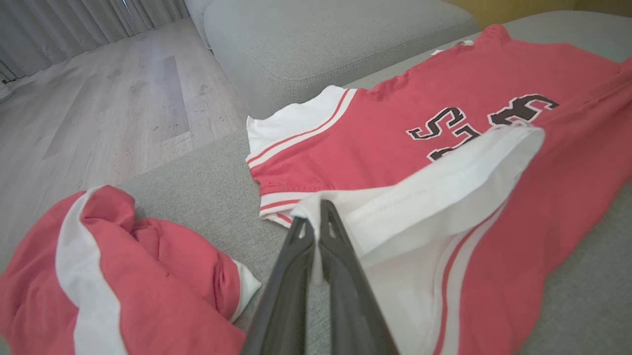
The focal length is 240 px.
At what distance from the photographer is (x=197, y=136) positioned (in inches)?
39.51

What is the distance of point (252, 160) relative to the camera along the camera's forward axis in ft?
0.778

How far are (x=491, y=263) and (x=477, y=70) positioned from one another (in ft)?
0.814

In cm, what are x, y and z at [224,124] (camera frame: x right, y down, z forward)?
(-39.6, -27.6, 103.8)

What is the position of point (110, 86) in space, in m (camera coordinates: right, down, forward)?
(-1.399, -0.694, 1.580)

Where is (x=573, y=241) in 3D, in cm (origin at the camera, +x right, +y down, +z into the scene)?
(15.9, 3.3, 14.2)

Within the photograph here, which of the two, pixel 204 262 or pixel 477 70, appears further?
pixel 477 70

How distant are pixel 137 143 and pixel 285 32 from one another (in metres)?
0.869

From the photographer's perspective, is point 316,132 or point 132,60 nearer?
point 316,132

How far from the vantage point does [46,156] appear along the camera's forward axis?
1.108 m

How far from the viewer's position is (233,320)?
0.481ft

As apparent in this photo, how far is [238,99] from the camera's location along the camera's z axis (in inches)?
45.83

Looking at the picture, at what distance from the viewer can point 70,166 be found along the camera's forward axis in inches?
39.83

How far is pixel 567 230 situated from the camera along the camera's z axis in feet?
0.478

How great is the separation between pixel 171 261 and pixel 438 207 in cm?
16.1

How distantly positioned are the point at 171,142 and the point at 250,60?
615mm

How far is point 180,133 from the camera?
1035mm

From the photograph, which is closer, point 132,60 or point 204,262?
point 204,262

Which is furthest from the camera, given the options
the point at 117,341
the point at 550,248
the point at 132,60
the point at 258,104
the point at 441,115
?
the point at 132,60

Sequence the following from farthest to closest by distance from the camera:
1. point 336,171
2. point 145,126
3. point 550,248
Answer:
point 145,126 > point 336,171 > point 550,248

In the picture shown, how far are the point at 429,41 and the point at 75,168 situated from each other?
1.392 meters

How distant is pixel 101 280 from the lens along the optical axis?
0.453ft

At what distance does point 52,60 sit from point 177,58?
1.923 metres
